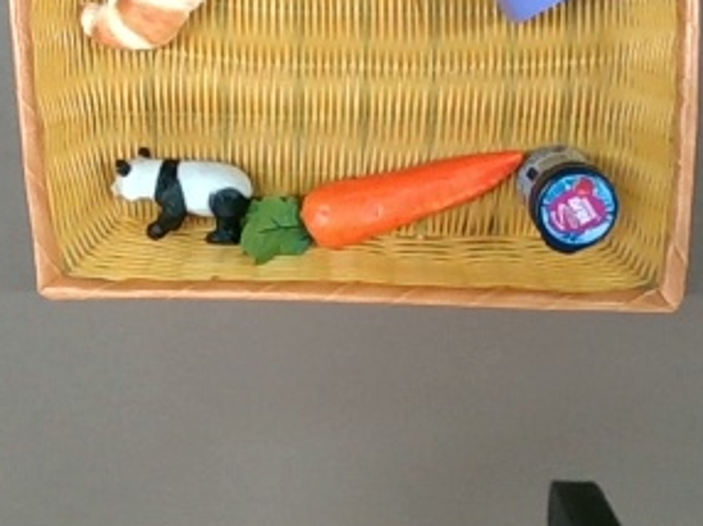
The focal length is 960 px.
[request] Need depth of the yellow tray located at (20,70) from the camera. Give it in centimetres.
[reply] around 55.2 cm
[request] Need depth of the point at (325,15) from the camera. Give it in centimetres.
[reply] around 59.6 cm
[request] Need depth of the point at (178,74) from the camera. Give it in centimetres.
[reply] around 60.8 cm
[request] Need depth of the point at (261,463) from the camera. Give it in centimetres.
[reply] around 67.7 cm
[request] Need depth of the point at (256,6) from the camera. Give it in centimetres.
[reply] around 59.6 cm
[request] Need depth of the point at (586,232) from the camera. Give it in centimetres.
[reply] around 53.8 cm
